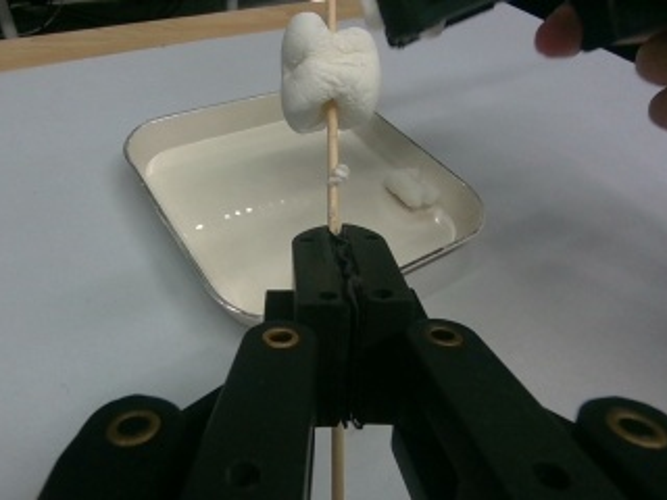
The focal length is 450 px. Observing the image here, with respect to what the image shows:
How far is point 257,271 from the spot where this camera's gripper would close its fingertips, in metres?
0.100

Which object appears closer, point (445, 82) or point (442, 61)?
point (445, 82)

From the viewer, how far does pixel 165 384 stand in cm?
16.6

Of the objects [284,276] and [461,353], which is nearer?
[461,353]

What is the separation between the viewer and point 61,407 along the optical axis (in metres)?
0.153

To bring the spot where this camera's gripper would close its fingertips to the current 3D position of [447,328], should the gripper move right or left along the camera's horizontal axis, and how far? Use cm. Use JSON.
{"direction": "right", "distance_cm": 2.0}

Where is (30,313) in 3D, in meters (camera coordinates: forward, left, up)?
(0.175, 0.125, -0.026)

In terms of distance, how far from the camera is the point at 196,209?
228 mm

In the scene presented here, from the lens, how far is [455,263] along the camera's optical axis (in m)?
0.235

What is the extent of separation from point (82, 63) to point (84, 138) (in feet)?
0.307

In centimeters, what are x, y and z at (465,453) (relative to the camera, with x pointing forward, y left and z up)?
(5.5, -1.6, -2.4)

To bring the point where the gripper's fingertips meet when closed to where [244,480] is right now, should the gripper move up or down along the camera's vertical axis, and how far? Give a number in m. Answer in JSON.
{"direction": "down", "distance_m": 0.018}

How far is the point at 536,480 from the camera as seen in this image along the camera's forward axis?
49 millimetres

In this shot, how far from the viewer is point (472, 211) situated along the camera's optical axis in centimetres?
24.4

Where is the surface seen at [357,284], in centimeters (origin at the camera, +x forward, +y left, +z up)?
(8.5, -0.4, -0.6)

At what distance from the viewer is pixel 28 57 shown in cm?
34.2

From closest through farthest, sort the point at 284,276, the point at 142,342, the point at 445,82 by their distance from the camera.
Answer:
the point at 142,342
the point at 284,276
the point at 445,82

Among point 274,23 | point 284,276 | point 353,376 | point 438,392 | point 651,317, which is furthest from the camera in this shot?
point 274,23

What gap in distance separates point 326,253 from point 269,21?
41.2 cm

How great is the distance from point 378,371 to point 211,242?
15.1 centimetres

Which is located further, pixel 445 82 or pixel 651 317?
pixel 445 82

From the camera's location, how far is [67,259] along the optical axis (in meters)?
0.196

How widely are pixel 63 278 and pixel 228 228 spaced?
3.07 inches

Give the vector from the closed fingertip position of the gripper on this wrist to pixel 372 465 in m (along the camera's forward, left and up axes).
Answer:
(0.047, -0.014, -0.069)

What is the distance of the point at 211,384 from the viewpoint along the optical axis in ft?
0.555

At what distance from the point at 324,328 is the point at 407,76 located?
33.4cm
